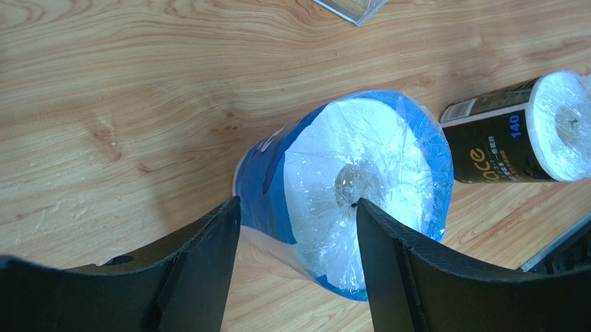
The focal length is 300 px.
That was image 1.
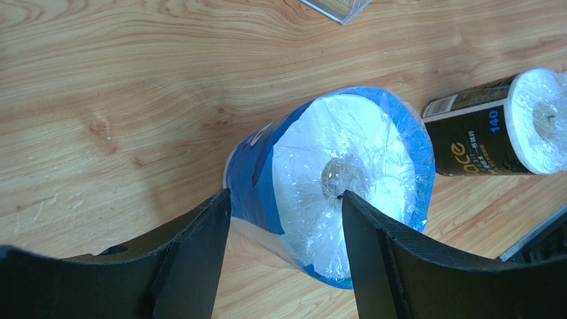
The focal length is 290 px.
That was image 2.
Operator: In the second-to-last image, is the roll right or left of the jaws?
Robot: Right.
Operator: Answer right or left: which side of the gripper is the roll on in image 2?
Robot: Right.
